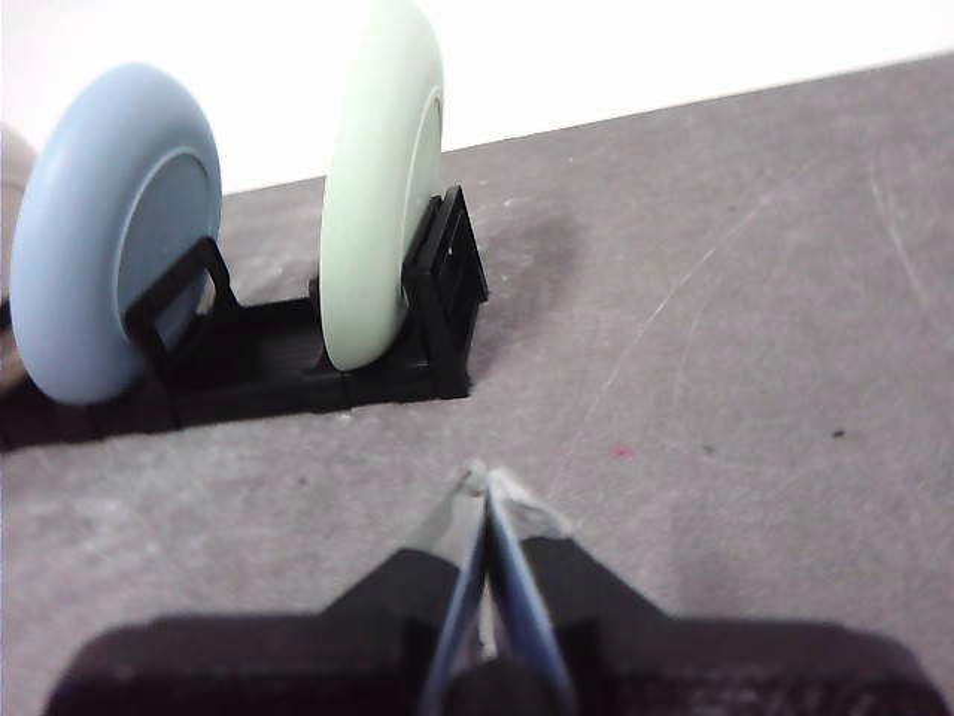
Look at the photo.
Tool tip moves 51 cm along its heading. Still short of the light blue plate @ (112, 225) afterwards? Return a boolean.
false
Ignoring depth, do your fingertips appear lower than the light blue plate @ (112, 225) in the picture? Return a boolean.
true
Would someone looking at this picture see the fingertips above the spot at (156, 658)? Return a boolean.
true
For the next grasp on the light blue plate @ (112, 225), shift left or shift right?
left
